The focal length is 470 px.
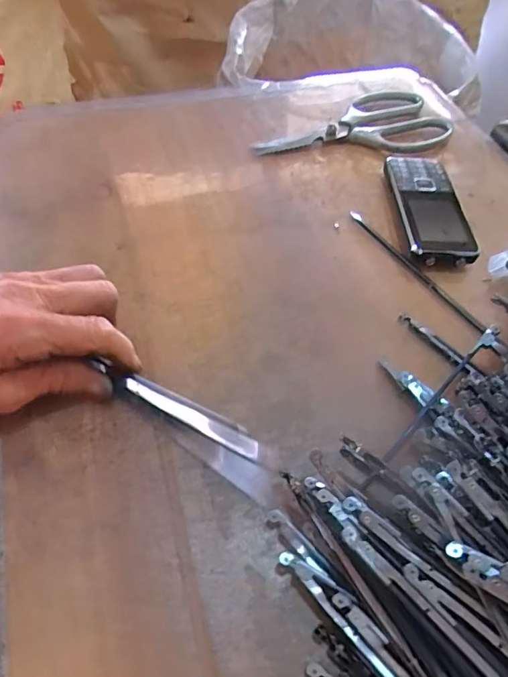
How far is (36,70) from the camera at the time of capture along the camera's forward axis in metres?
0.696

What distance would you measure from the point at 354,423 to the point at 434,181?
0.241 m

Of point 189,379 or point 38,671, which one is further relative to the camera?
point 189,379

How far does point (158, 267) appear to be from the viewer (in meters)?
0.350

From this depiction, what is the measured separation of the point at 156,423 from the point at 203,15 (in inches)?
29.34

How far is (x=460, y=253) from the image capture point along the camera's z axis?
1.154ft

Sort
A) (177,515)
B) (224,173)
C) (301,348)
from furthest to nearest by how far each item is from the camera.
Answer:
(224,173) > (301,348) > (177,515)

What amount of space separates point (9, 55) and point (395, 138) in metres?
0.545

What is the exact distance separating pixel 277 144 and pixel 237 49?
263 mm

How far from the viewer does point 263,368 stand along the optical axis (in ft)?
1.004

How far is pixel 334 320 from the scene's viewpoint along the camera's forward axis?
331 millimetres

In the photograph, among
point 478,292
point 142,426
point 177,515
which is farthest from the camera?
point 478,292

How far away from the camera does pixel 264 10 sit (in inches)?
27.55

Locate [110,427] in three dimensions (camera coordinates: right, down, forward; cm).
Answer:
(-8.3, 5.2, 27.4)

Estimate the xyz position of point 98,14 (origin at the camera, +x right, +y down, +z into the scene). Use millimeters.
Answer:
(-232, -482, 707)

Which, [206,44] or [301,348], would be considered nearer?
[301,348]

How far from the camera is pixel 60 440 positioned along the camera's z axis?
269 mm

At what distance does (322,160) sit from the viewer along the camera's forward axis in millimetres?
439

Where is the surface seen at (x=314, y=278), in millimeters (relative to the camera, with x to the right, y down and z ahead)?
(45, -45, 352)

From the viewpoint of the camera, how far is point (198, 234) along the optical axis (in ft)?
1.217

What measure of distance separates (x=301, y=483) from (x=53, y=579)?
0.128 m

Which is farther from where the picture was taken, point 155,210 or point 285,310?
point 155,210
